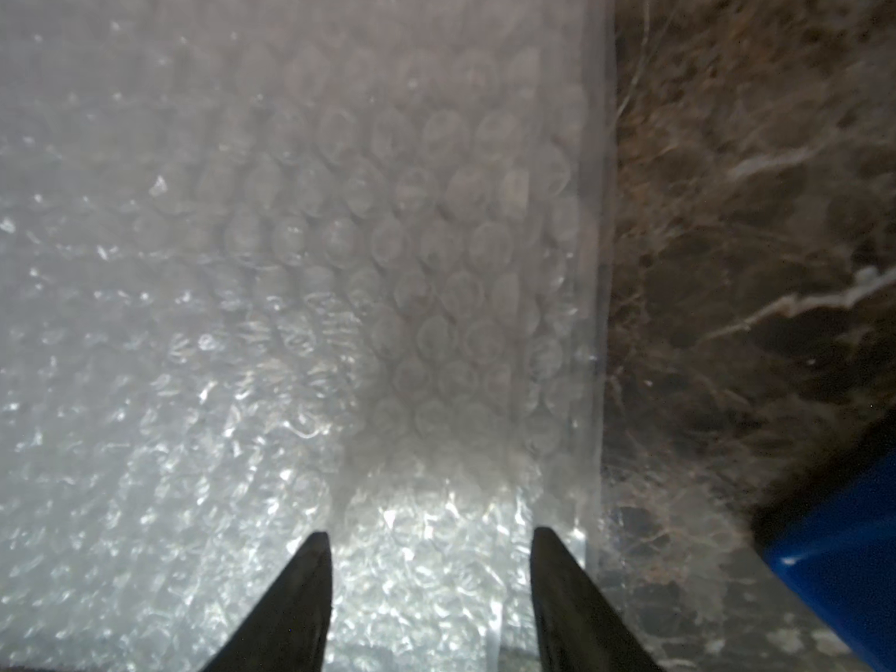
Input: Work out how far the gripper fingertips are from the bubble wrap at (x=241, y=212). Answer in cm. Digits only.
Output: 8.9
